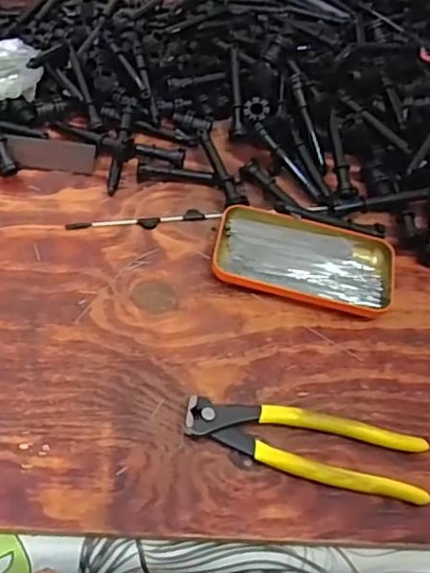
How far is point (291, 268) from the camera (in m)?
0.493
